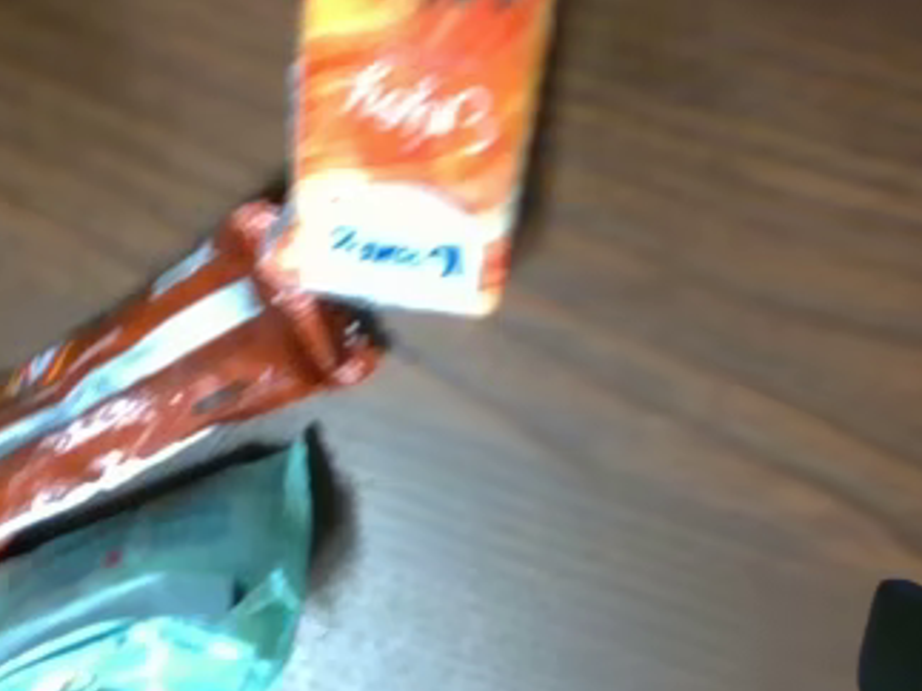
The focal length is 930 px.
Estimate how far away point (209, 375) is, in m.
0.221
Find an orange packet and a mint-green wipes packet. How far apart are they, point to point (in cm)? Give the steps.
Orange packet: at (426, 18), depth ≈ 18.7 cm
Mint-green wipes packet: at (129, 621), depth ≈ 20.9 cm
Difference across the image ≈ 14.4 cm
Depth difference = 20.9 − 18.7 = 2.2 cm
Total distance = √(difference across the image² + depth difference²) = √(14.4² + 2.2²) = 14.6 cm
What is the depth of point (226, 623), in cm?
21.0
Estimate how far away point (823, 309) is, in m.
0.210
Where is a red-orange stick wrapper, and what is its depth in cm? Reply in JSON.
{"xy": [218, 346], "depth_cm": 22.1}
